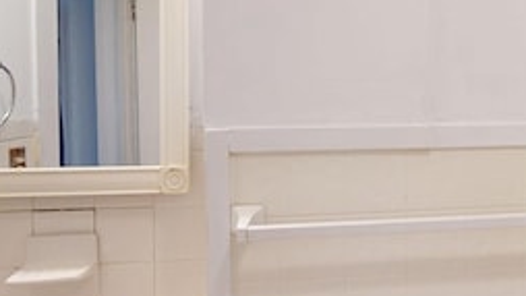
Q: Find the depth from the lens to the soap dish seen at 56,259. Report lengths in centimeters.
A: 114.5 cm
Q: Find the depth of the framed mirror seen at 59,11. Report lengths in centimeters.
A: 115.3 cm
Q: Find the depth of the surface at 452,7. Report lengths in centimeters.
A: 104.5 cm
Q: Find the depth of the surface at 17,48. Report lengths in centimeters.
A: 114.8 cm
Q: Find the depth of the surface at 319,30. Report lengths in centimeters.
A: 101.2 cm
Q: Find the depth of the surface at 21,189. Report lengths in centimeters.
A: 112.6 cm
